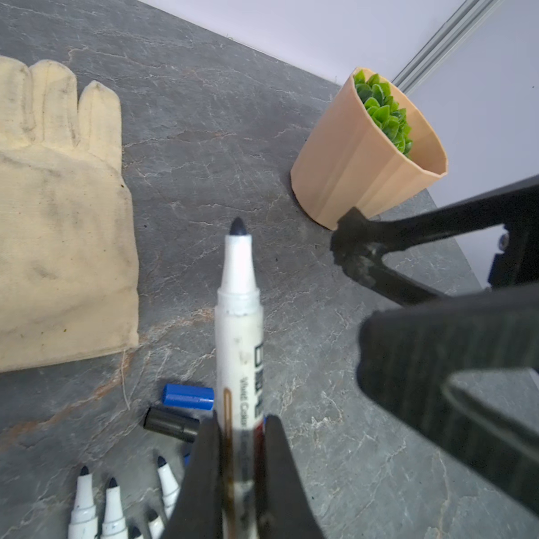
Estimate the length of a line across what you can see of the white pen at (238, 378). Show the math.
Physical span ≈ 1.2 cm
Edges: (216, 378), (261, 378)
Apparent span = 261 - 216 = 45 px
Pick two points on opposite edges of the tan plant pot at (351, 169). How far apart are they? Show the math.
Physical span ≈ 16.6 cm
Edges: (295, 196), (418, 111)
Apparent span = √((418 - 295)² + (196 - 111)²) = 150 px
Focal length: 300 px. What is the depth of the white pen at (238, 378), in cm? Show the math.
Distance from the camera = focal length × physical span / apparent span = 300 × 1.2 / 45 = 8.0 cm
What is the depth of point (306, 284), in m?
0.319
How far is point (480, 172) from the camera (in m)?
0.579
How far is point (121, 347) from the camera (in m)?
0.195
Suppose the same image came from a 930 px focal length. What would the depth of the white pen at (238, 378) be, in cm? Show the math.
Distance from the camera = focal length × physical span / apparent span = 930 × 1.2 / 45 = 24.8 cm
